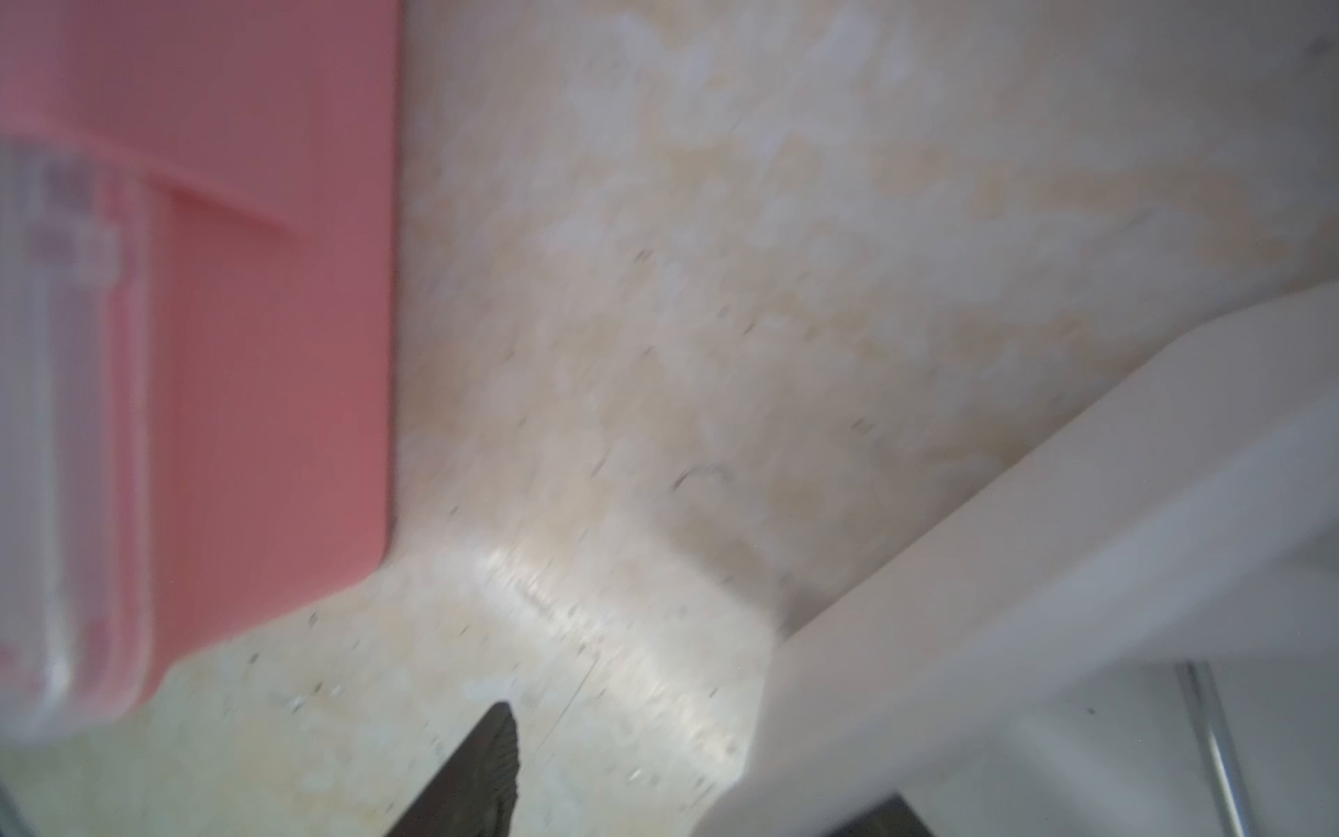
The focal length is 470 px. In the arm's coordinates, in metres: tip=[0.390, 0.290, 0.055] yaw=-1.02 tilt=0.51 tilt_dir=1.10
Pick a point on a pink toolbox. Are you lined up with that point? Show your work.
Pink toolbox: pixel (197, 126)
Spot straight below the gripper: (703, 615)
Gap right in the image: about -0.097 m
Gap up in the image: about 0.109 m
Image right, in the arm's axes = (cos(yaw), sin(yaw)) = (cos(-1.02), sin(-1.02)) = (0.523, -0.852)
Image up, in the arm's axes = (-sin(yaw), cos(yaw)) = (0.852, 0.523)
Move = gap right * image right + gap up * image up = -0.097 * (0.523, -0.852) + 0.109 * (0.852, 0.523) = (0.042, 0.140) m
Target = tip + move = (0.390, 0.290) + (0.042, 0.140) = (0.432, 0.430) m
Length of the move = sqrt(0.042^2 + 0.140^2) = 0.146 m
Lined up (within 0.02 m)? 0.146 >= 0.02, so no
